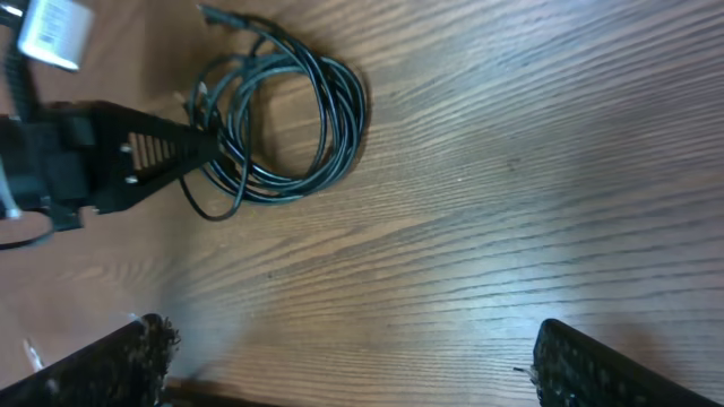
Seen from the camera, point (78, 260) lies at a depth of 21.9in.
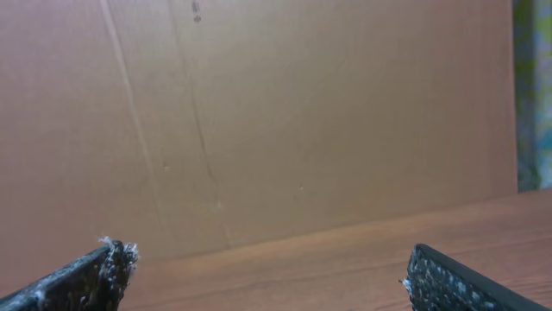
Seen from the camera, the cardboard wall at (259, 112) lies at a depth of 24.6in.
